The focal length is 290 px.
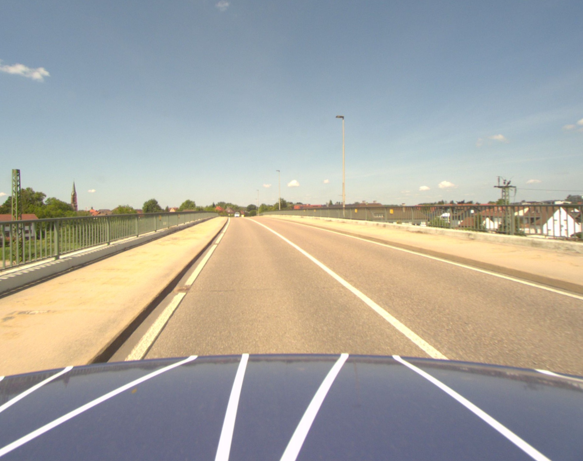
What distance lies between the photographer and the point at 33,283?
4.83 meters

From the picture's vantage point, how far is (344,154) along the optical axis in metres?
23.8

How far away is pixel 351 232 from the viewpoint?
1532 centimetres

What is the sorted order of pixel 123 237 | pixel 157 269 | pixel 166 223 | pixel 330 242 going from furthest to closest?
pixel 166 223, pixel 330 242, pixel 123 237, pixel 157 269

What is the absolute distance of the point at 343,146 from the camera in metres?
23.7

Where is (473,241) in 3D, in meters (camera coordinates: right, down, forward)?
(5.86, 0.32, 10.81)

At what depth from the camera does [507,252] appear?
29.7ft

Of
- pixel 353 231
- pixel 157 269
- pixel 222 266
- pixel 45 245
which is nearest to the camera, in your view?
pixel 45 245

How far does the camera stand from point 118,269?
264 inches

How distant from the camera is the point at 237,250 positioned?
11067 millimetres

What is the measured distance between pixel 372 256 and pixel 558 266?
385 centimetres

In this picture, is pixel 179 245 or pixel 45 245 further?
pixel 179 245

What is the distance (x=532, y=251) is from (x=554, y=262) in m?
1.33

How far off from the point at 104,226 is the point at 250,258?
14.6ft

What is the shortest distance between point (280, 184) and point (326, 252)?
44.7 meters

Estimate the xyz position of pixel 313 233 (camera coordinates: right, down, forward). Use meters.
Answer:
(1.09, 0.14, 16.90)

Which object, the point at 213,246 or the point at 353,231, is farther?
the point at 353,231

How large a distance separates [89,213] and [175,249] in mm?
62327

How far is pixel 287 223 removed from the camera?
2791 centimetres

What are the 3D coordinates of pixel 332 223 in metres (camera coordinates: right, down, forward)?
(2.92, -0.55, 23.14)

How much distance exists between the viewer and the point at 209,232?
17.3m

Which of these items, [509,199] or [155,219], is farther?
[509,199]

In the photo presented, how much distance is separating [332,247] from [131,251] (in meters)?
7.24
